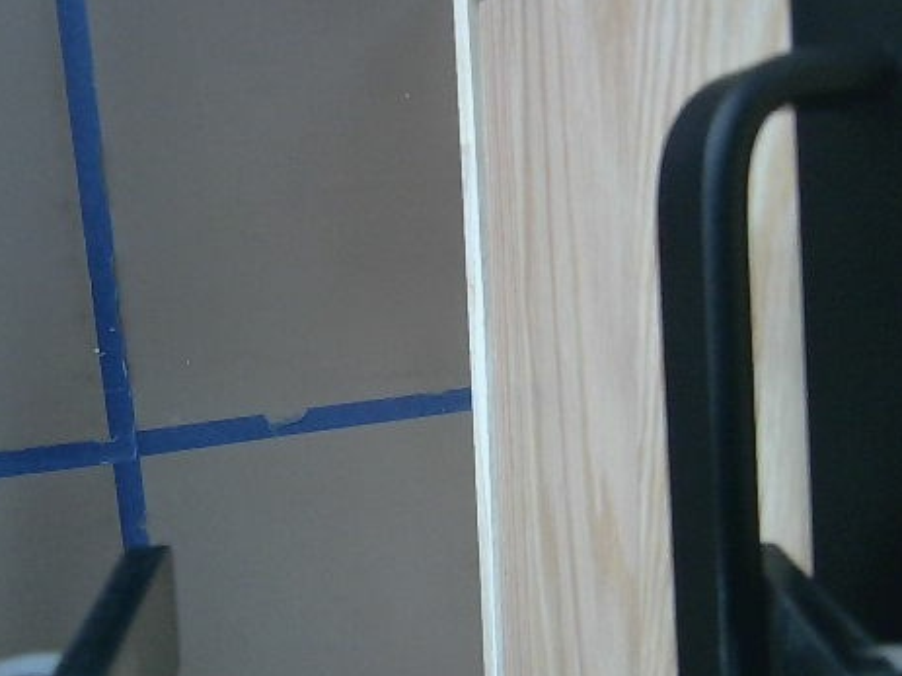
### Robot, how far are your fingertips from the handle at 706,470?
approx. 0.050 m

